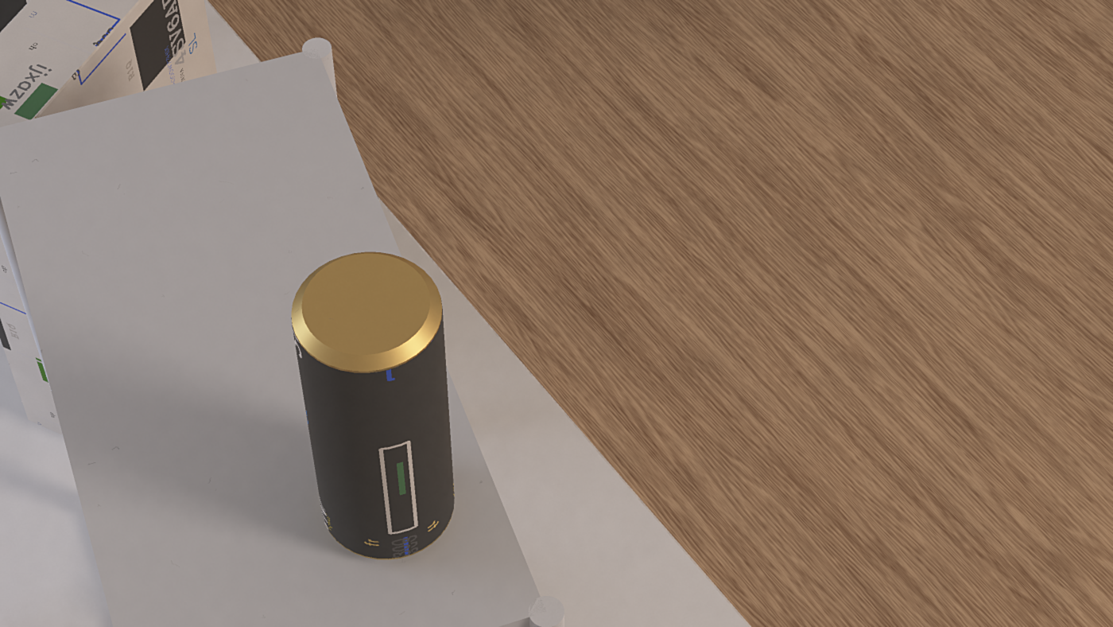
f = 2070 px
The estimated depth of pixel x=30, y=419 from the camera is 1.26 meters.
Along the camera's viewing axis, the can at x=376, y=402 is 0.73 meters out.
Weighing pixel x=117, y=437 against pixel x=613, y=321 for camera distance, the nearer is pixel x=117, y=437.
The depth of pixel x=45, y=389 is 1.21 meters.
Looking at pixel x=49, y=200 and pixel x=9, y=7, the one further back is pixel x=9, y=7.
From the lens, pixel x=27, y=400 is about 1.24 meters away.
